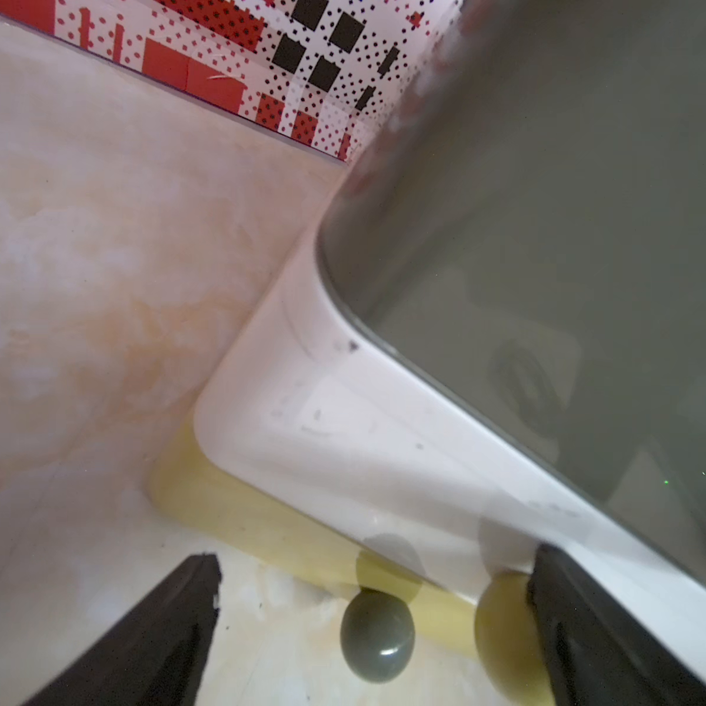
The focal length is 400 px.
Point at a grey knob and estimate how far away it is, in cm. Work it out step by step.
Pixel: (378, 626)
Endpoints: (340, 627), (413, 647)
Apparent span = sqrt((413 - 340)^2 + (647 - 627)^2) = 76 px
Actual span ≈ 2.7 cm
Depth = focal length * actual span / apparent span = 400 * 2.7 / 76 = 14.2 cm
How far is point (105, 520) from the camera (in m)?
0.147
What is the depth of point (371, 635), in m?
0.141
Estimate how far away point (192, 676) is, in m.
0.085
